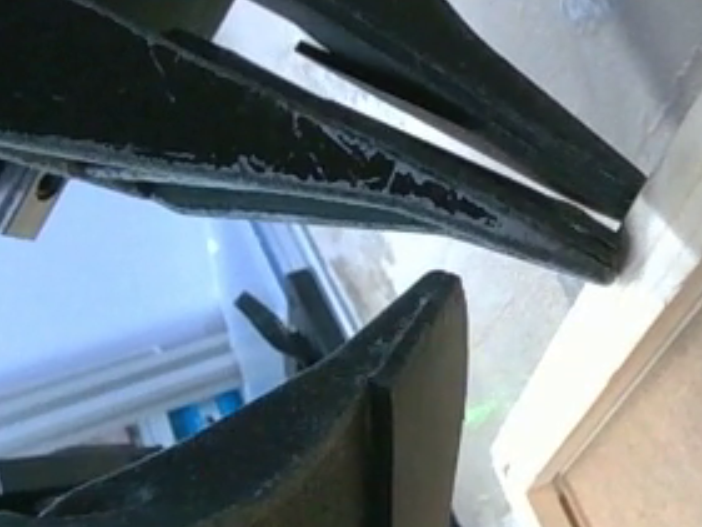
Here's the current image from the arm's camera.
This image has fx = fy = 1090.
Query: Which sits in front relative to the camera, the spot at pixel <453, 378> or the spot at pixel <96, 193>? Tell me briefly.
Result: The spot at pixel <453, 378> sits closer.
Query: Estimate the camera's range to the spot at pixel <460, 518>. Measure in mm. Tell me briefly.
Result: Somewhere near 393 mm.
Query: Camera-to-spot at pixel <21, 283> range in mm? Tell me briefly.
Result: The spot at pixel <21, 283> sits about 720 mm away.
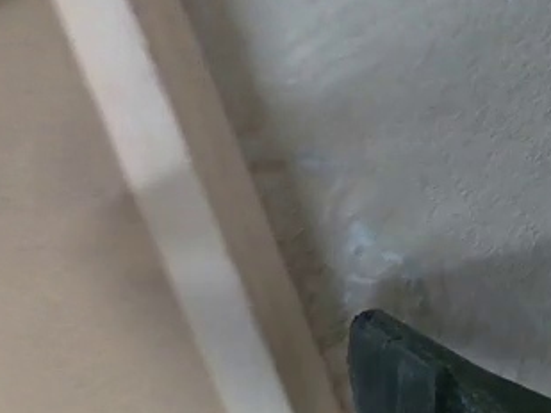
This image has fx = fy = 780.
Query: Which sits in front relative to the camera, the spot at pixel <494, 2> or the spot at pixel <287, 342>? Tell me briefly.
Result: The spot at pixel <494, 2> sits closer.
Query: Estimate the camera's range to the spot at pixel <31, 143>. Measure in mm. Tell me briefly.
Result: Somewhere near 175 mm.
Query: Camera-to-spot at pixel <407, 57> range in mm? Tell me briefly.
Result: The spot at pixel <407, 57> sits about 143 mm away.
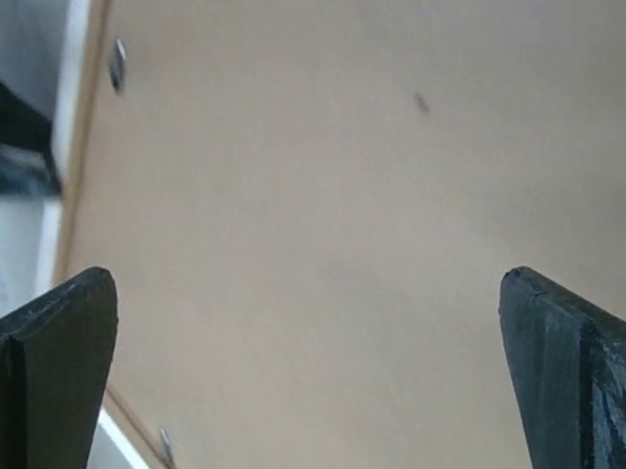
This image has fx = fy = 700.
Query: Which sits in front relative to the camera, the spot at pixel <372, 98> or the spot at pixel <183, 213>? Tell me briefly.
Result: The spot at pixel <372, 98> sits closer.
Query: Estimate the camera's range to the spot at pixel <351, 168>. Measure in mm. Tell me briefly.
Result: Somewhere near 238 mm.
Query: Camera-to-spot at pixel <522, 69> range in mm? Tell me briefly.
Result: The spot at pixel <522, 69> sits about 187 mm away.
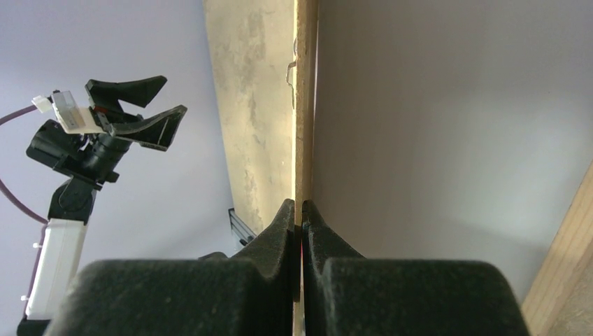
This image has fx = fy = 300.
Query: Which sits in front relative to the camera, the spot at pixel <154, 72> or the spot at pixel <289, 206>? Tell me briefly.
Result: The spot at pixel <289, 206> sits closer.
Query: Estimate the camera's range to the spot at pixel <128, 64>. Measure in mm. Tell me briefly.
Result: Somewhere near 775 mm.
Query: Camera-to-spot at pixel <476, 28> range in mm? Tell me briefly.
Result: The spot at pixel <476, 28> sits about 201 mm away.
